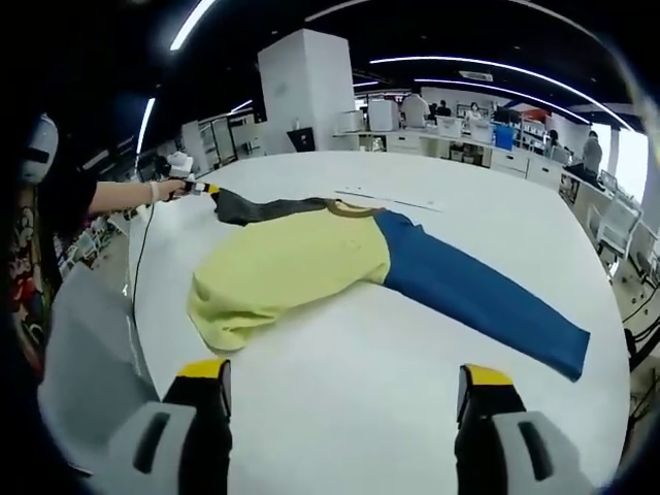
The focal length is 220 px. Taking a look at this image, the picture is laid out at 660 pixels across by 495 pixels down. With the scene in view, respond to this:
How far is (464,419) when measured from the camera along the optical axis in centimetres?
6.3

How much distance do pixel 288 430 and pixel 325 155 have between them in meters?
1.22

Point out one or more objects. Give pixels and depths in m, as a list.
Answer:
- desk [339, 402]: 0.162 m
- blue sleeve [474, 294]: 0.234 m

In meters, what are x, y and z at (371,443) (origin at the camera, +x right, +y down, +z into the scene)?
(0.025, 0.144, 0.128)

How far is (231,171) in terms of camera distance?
4.122ft

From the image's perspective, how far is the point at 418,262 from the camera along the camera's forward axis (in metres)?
0.29

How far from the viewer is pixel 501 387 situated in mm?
67

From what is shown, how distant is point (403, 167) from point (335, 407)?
79.1 cm

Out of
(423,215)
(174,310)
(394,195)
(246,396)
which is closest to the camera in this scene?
(246,396)

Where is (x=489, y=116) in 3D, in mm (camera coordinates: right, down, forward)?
(4127, -4068, 3912)

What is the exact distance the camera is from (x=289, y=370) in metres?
0.19

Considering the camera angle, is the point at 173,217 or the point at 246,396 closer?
the point at 246,396

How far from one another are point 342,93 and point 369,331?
138.30 inches

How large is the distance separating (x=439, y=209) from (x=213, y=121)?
673.0 cm

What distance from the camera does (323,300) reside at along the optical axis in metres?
0.26

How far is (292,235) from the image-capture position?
39.4 cm

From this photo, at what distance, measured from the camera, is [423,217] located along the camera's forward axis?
40.7 cm

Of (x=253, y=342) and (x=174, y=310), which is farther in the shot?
(x=174, y=310)
